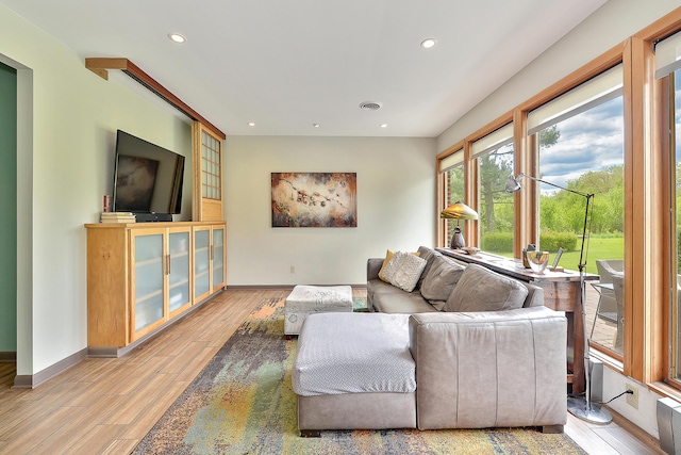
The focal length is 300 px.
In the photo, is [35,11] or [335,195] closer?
[35,11]

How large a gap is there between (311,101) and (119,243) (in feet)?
8.18

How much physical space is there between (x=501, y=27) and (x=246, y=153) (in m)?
4.07

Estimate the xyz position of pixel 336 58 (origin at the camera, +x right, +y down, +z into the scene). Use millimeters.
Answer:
(-33, -1478, 2613)

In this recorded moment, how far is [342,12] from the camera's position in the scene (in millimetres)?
2033

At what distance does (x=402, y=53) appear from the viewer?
2543mm

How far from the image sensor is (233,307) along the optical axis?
4164 mm

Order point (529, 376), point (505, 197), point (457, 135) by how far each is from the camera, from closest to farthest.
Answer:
point (529, 376) < point (505, 197) < point (457, 135)

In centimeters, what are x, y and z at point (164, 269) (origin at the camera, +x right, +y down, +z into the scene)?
(-192, 45, 326)

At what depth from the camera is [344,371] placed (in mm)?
1588

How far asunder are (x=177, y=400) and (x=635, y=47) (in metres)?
3.56

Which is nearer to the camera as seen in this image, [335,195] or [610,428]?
[610,428]

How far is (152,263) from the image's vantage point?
3072 mm

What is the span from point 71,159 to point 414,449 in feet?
10.8

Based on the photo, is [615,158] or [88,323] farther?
[88,323]

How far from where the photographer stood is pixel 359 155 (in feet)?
17.1

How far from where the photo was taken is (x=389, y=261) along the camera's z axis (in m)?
3.74

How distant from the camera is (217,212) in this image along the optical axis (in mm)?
4891

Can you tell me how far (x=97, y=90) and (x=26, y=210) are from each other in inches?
51.6

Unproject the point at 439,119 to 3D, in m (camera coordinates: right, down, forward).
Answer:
(1.43, -1.54, 4.29)

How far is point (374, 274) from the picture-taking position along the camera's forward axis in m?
3.96

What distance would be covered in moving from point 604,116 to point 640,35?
52cm

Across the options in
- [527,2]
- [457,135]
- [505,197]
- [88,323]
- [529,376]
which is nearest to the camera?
[529,376]
